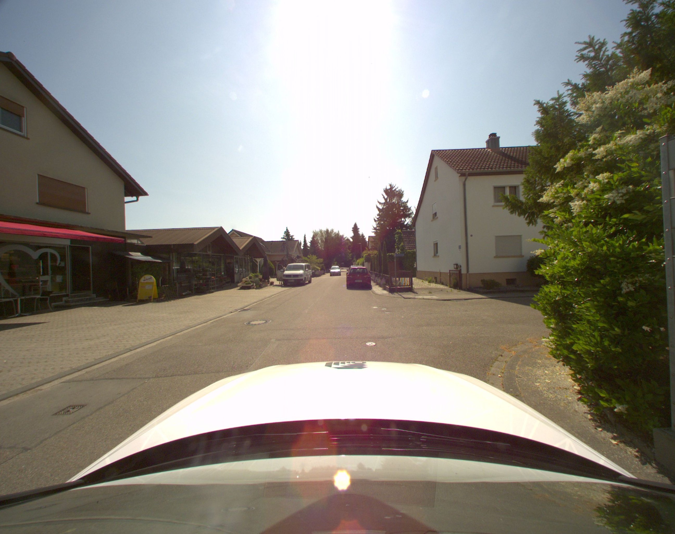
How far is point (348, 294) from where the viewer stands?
44.4 ft

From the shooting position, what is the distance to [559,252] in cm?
283

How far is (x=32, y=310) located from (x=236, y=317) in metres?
9.26

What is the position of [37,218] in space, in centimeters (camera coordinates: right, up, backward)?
(-1277, 194, -1057)

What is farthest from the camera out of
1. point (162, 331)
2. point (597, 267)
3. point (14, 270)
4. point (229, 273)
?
point (229, 273)

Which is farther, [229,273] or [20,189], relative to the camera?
[229,273]

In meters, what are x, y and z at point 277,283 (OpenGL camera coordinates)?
(-6.27, -1.74, -24.57)

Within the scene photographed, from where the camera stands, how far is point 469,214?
14132 millimetres

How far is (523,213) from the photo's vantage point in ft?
15.0

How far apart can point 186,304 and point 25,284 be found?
7.79m

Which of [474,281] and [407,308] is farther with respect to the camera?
[474,281]

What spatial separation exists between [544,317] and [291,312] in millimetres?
7154

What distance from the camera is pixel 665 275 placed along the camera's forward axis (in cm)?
180

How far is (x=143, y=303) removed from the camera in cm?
1277

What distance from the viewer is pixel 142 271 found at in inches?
545

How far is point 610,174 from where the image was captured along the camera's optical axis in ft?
8.35

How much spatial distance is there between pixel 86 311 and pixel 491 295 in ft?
57.5

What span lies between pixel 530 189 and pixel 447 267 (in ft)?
41.5

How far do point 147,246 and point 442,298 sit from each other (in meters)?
17.5

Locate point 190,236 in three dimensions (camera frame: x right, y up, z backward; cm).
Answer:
(-1052, 196, -1747)

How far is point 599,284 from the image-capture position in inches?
90.6

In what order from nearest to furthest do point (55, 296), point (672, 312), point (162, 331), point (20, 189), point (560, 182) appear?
point (672, 312), point (560, 182), point (162, 331), point (20, 189), point (55, 296)

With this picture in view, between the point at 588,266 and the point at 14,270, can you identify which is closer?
the point at 588,266
